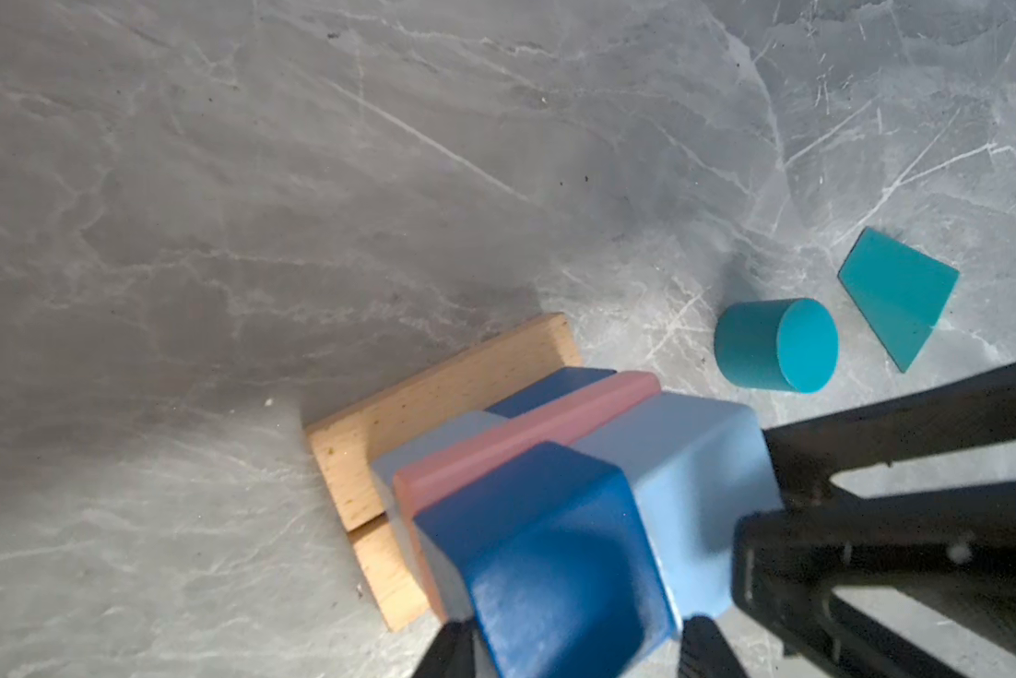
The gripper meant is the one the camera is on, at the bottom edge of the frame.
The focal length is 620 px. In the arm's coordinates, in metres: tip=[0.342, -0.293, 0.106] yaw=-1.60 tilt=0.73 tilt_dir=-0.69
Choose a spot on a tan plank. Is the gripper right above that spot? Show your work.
Tan plank: at (395, 593)
Going straight down, the gripper lands at: (573, 657)
Gap right in the image ≈ -0.009 m
Gap up in the image ≈ -0.012 m (measured parallel to the ground, though from here the point appears above the landing spot)
Image right, in the arm's axes = (cos(yaw), sin(yaw)) = (cos(-1.60), sin(-1.60)) = (-0.029, -1.000)
Image up, in the arm's axes = (-sin(yaw), cos(yaw)) = (1.000, -0.029)
Move = gap right * image right + gap up * image up = -0.009 * (-0.029, -1.000) + (-0.012) * (1.000, -0.029) = (-0.012, 0.009) m
Goal = tip + move = (0.342, -0.293) + (-0.012, 0.009) = (0.330, -0.284) m
Length of the move = sqrt((-0.012)^2 + 0.009^2) = 0.015 m
Lined up (within 0.02 m)? 0.015 < 0.02, so yes
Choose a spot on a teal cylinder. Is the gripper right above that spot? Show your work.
Teal cylinder: at (777, 343)
Going straight down, the gripper lands at: (573, 657)
Gap right in the image ≈ 0.108 m
Gap up in the image ≈ 0.046 m
Image right, in the arm's axes = (cos(yaw), sin(yaw)) = (cos(-1.60), sin(-1.60)) = (-0.029, -1.000)
Image up, in the arm's axes = (-sin(yaw), cos(yaw)) = (1.000, -0.029)
Move = gap right * image right + gap up * image up = 0.108 * (-0.029, -1.000) + 0.046 * (1.000, -0.029) = (0.043, -0.109) m
Goal = tip + move = (0.342, -0.293) + (0.043, -0.109) = (0.385, -0.402) m
Length of the move = sqrt(0.043^2 + (-0.109)^2) = 0.117 m
Lined up (within 0.02 m)? 0.117 >= 0.02, so no
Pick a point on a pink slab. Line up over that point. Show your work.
Pink slab: at (580, 412)
Going straight down, the gripper lands at: (573, 657)
Gap right in the image ≈ 0.019 m
Gap up in the image ≈ 0.032 m
Image right, in the arm's axes = (cos(yaw), sin(yaw)) = (cos(-1.60), sin(-1.60)) = (-0.029, -1.000)
Image up, in the arm's axes = (-sin(yaw), cos(yaw)) = (1.000, -0.029)
Move = gap right * image right + gap up * image up = 0.019 * (-0.029, -1.000) + 0.032 * (1.000, -0.029) = (0.031, -0.020) m
Goal = tip + move = (0.342, -0.293) + (0.031, -0.020) = (0.373, -0.313) m
Length of the move = sqrt(0.031^2 + (-0.020)^2) = 0.037 m
Lined up before moving (within 0.02 m)? 0.037 >= 0.02, so no
